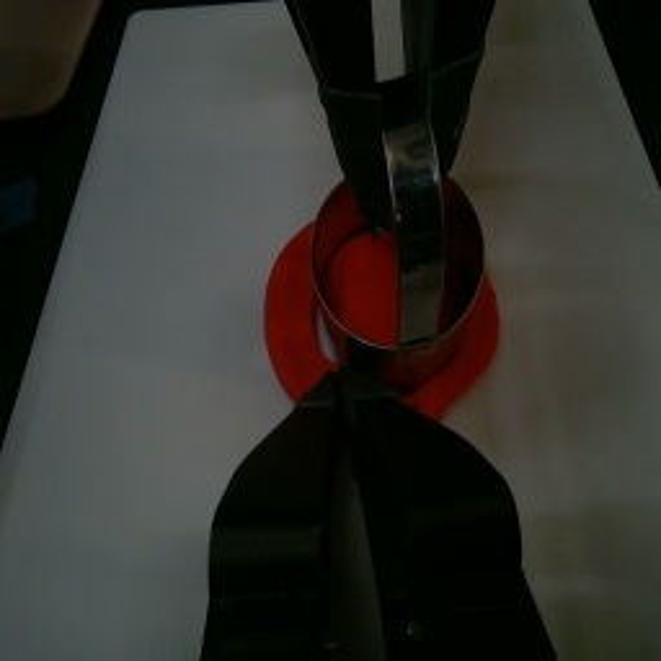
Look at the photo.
foreground pick, pixel <528, 179> vs pixel <280, 76>: Pixel <528, 179>
pixel <608, 256> distance from viewpoint: 19.6 cm
estimated depth of pixel <282, 107>: 24.3 cm
